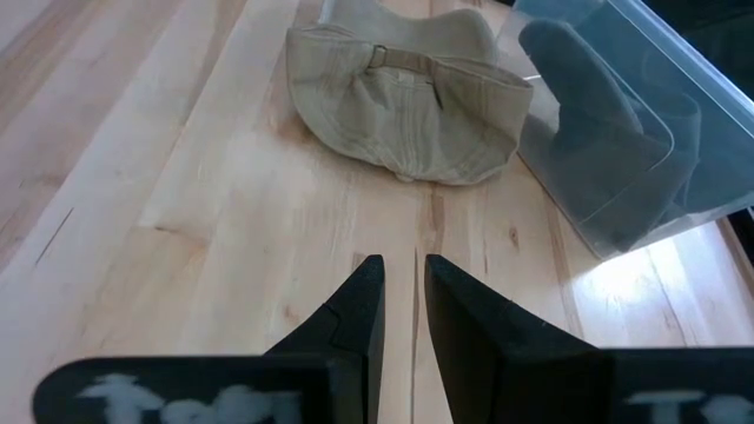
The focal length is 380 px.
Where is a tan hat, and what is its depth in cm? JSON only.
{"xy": [407, 100], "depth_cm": 32.9}
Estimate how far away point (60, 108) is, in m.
0.245
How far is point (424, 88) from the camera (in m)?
0.343
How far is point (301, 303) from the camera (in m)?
0.229
